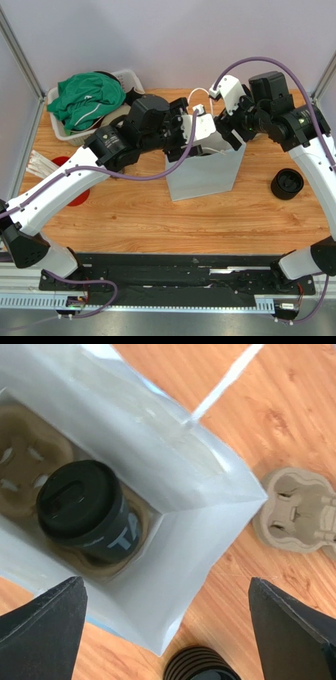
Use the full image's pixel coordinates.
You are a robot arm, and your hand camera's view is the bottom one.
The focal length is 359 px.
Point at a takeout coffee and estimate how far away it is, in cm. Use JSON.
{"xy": [84, 510], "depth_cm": 32.2}
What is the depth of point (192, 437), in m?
0.210
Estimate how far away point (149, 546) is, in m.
0.404
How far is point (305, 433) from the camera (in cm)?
52.7
